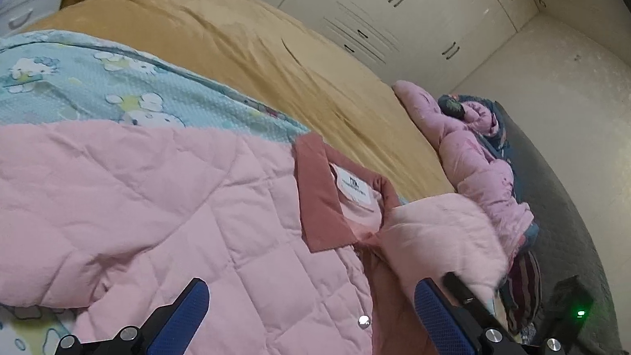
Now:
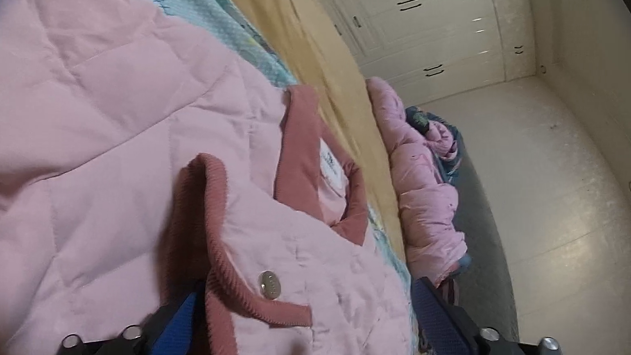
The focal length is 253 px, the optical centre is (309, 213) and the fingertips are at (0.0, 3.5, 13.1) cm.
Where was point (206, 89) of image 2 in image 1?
[226, 172]
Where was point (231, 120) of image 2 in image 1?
[251, 186]
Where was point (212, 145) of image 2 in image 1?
[243, 208]
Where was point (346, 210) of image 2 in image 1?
[382, 220]
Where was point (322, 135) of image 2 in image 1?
[341, 165]
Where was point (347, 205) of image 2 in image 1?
[382, 216]
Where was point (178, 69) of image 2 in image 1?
[202, 166]
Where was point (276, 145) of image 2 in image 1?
[293, 190]
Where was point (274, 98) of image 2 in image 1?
[282, 156]
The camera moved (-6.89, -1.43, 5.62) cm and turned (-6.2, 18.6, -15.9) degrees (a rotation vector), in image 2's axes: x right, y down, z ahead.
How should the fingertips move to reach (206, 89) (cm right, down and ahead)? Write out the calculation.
In image 1: (226, 172)
Lens distortion: too large to triangulate
Depth: about 14.6 cm
Right of the camera: about -7.0 cm
Down from the camera: about -8.4 cm
Offset = (right, down, depth) - fingertips = (-7.0, -8.4, 14.6) - (0.0, 3.5, 13.1) = (-7.0, -11.9, 1.5) cm
Between the fingers? no
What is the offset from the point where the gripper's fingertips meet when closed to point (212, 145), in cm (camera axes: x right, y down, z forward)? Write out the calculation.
In image 1: (243, 208)
Lens distortion: too large to triangulate
Depth: about 14.6 cm
Right of the camera: about -6.1 cm
Down from the camera: about -4.2 cm
Offset = (right, down, depth) - fingertips = (-6.1, -4.2, 14.6) - (0.0, 3.5, 13.1) = (-6.1, -7.7, 1.5) cm
Between the fingers? no
